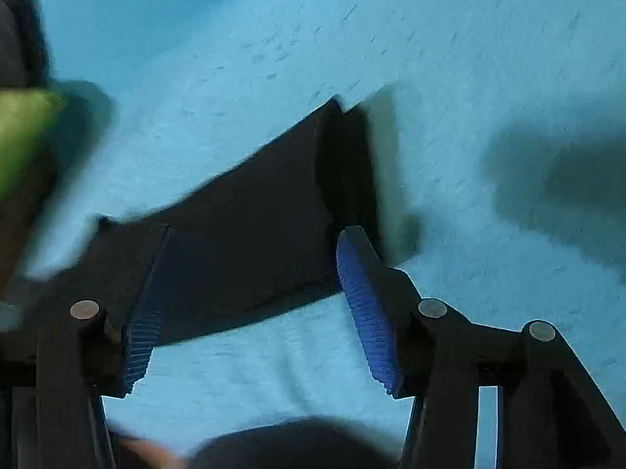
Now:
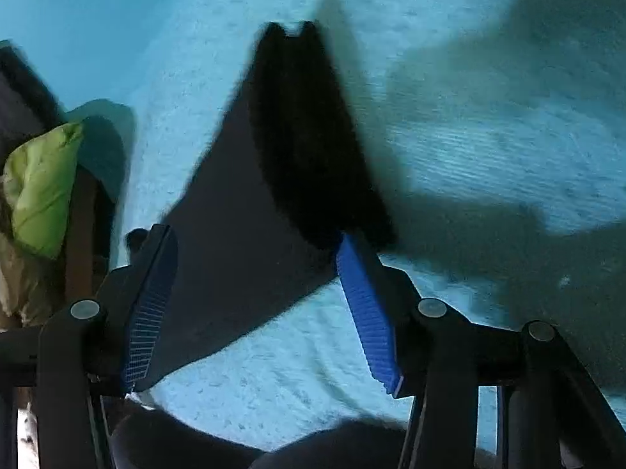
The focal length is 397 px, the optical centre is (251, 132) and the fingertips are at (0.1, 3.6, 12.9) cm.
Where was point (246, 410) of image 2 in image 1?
[184, 403]
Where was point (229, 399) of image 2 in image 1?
[170, 391]
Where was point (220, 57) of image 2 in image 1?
[248, 99]
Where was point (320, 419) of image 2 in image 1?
[265, 417]
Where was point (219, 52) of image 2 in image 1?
[246, 93]
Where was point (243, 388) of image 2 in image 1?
[190, 383]
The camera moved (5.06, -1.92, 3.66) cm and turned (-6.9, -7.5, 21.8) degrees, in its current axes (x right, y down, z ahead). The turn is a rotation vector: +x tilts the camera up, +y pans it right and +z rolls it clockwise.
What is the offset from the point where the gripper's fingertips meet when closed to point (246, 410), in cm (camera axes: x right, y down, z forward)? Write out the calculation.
Same point in image 1: (184, 403)
Lens distortion: too large to triangulate
Estimated depth ≈ 19.9 cm
Right of the camera ≈ -0.3 cm
Down from the camera ≈ 17.0 cm
Offset = (right, down, depth) - fingertips = (-0.3, 17.0, 19.9) - (0.1, 3.6, 12.9) = (-0.4, 13.4, 7.0) cm
Would the fingertips close on that exact spot? no
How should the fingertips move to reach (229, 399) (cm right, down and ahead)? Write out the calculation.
Same point in image 1: (170, 391)
Lens distortion: large, but it mostly cancels out here
Corrected for the turn = (170, 391) rotated by (6.9, 7.5, -21.8) degrees = (311, 329)
Parallax in x = 311 - 229 = 82 px
Pixels from centre = 311 - 251 = 60 px
Depth = (focal length × move right - pixels from centre × move ahead) / parallax = (397 × 5.06 - 60 × 3.66) / 82 = (2008.82 - 219.6) / 82 = 1789.22 / 82 = 21.8 cm
Right of the camera ≈ -1.4 cm
Down from the camera ≈ 17.6 cm
Offset = (right, down, depth) - fingertips = (-1.4, 17.6, 21.8) - (0.1, 3.6, 12.9) = (-1.5, 14.0, 8.9) cm
Would the fingertips close on that exact spot? no
